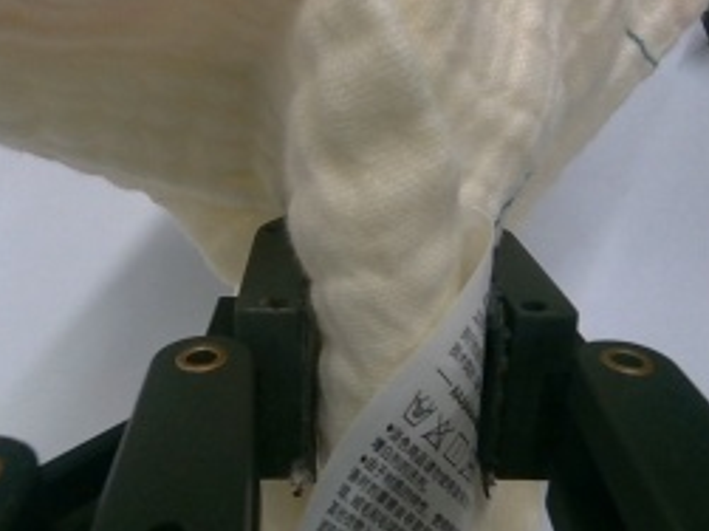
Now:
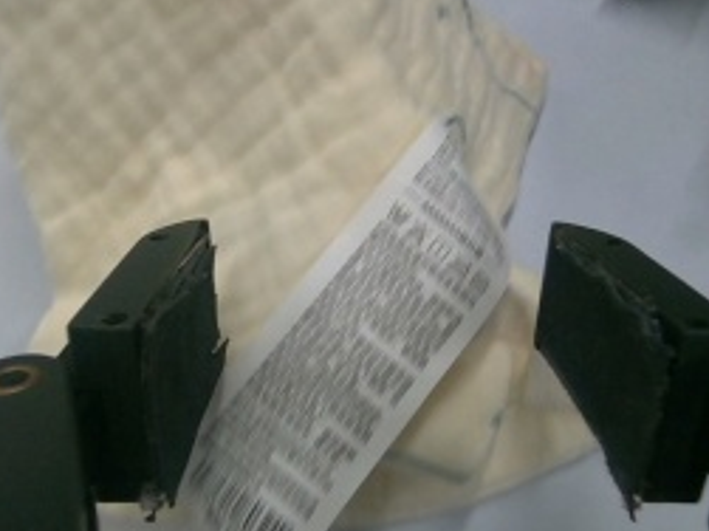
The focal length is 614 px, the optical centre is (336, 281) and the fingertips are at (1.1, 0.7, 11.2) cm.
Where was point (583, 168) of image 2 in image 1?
[656, 233]
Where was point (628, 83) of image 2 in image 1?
[706, 143]
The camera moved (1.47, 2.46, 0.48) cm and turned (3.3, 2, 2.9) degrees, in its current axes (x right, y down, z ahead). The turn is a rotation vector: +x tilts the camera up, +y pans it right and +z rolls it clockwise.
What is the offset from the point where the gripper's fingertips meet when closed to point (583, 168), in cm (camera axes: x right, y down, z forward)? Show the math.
Same point in image 1: (656, 233)
Lens distortion: small
Corrected for the turn = (656, 233) rotated by (-3.3, -2, -2.9) degrees = (626, 254)
Disparity in y = 254 - 168 = 86 px
Pixels from centre = 254 - 281 = -27 px
Depth = (focal length * move down - pixels from centre * move ahead) / disparity = (614 * 2.46 - (-27) * 0.48) / 86 = (1510.44 - (-12.96)) / 86 = 1523.4 / 86 = 17.7 cm
Right of the camera = (x - centre x) * depth / focal length = (583 - 336) * 17.7 / 614 = 7.1 cm
Down from the camera = (y - centre y) * depth / focal length = (168 - 281) * 17.7 / 614 = -3.3 cm
Offset = (right, down, depth) - fingertips = (7.1, -3.3, 17.7) - (1.1, 0.7, 11.2) = (6.0, -4.0, 6.5) cm
Would closing now pinch that exact spot? no
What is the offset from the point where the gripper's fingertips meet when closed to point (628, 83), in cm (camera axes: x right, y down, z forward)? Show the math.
Same point in image 1: (706, 143)
Lens distortion: small
Corrected for the turn = (706, 143) rotated by (-3.3, -2, -2.9) degrees = (667, 165)
Disparity in y = 165 - 83 = 82 px
Pixels from centre = 165 - 281 = -116 px
Depth = (focal length * move down - pixels from centre * move ahead) / disparity = (614 * 2.46 - (-116) * 0.48) / 82 = (1510.44 - (-55.68)) / 82 = 1566.12 / 82 = 19.1 cm
Right of the camera = (x - centre x) * depth / focal length = (628 - 336) * 19.1 / 614 = 9.1 cm
Down from the camera = (y - centre y) * depth / focal length = (83 - 281) * 19.1 / 614 = -6.2 cm
Offset = (right, down, depth) - fingertips = (9.1, -6.2, 19.1) - (1.1, 0.7, 11.2) = (8.0, -6.9, 7.9) cm
Would closing now pinch that exact spot? no
